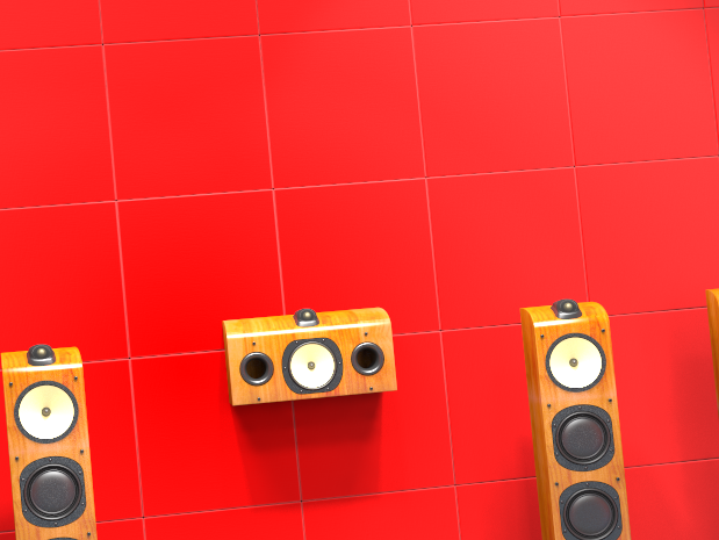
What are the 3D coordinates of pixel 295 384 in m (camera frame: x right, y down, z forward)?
(-0.19, 0.34, 3.03)

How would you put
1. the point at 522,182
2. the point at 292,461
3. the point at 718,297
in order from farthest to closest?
1. the point at 522,182
2. the point at 292,461
3. the point at 718,297

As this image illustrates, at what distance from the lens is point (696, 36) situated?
359 cm

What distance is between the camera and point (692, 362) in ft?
11.4

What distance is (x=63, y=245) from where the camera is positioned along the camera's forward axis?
3.18m

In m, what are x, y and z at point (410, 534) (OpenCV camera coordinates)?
(0.16, 0.85, 3.27)

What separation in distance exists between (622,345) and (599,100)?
0.81 meters

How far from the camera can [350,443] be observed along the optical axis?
3.27 meters

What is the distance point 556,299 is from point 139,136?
1.45 m

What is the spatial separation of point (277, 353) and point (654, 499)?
137 cm

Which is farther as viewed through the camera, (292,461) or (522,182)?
(522,182)

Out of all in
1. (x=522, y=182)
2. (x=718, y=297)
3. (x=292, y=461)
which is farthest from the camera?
(x=522, y=182)

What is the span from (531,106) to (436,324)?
0.79m

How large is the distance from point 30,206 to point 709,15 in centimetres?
233

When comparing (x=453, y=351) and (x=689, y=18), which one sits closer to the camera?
(x=453, y=351)

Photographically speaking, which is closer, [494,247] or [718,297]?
[718,297]

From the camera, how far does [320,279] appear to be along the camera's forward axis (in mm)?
3302

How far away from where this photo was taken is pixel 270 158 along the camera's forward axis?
10.9 feet

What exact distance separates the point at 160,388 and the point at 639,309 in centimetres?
158

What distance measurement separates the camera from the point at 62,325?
3151mm

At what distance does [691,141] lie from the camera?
3553mm

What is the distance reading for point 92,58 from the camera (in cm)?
325

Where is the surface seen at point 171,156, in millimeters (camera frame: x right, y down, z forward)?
(-597, -361, 3258)
